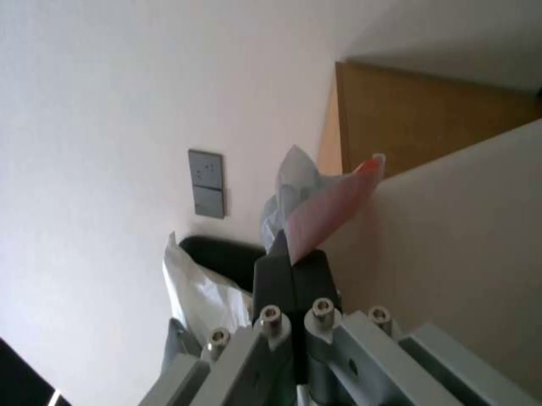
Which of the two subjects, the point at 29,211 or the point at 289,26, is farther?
the point at 29,211

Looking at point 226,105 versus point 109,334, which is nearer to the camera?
point 226,105

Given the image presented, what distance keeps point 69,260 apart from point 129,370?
0.841 meters

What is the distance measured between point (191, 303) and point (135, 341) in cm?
82.5

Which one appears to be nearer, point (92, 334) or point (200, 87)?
point (200, 87)

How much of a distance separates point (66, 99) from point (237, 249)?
0.537 m

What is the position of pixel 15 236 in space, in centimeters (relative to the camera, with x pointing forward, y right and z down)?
(103.1, -97.7, 8.7)

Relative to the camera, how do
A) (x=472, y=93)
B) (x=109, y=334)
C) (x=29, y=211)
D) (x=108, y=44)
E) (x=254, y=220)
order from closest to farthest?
1. (x=472, y=93)
2. (x=108, y=44)
3. (x=254, y=220)
4. (x=29, y=211)
5. (x=109, y=334)

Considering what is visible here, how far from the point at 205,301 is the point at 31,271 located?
0.906 m

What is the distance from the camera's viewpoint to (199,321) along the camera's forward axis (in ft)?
2.612

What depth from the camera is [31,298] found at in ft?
4.263

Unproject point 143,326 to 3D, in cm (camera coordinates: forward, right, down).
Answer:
(130.5, -61.6, 43.5)

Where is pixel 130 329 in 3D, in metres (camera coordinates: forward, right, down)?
(1.339, -0.697, 0.455)

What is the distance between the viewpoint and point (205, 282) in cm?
81.2

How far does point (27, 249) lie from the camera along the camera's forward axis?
3.509 ft

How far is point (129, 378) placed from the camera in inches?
68.62

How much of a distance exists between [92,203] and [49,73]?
33.0 cm

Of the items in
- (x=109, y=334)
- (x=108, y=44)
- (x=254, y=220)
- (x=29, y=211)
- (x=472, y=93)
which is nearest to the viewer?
(x=472, y=93)

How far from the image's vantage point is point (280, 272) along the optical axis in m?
0.112

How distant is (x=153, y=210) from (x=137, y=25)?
1.385ft

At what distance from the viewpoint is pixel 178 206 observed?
821mm

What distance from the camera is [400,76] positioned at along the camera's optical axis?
507mm

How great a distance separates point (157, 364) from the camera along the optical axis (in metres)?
1.546
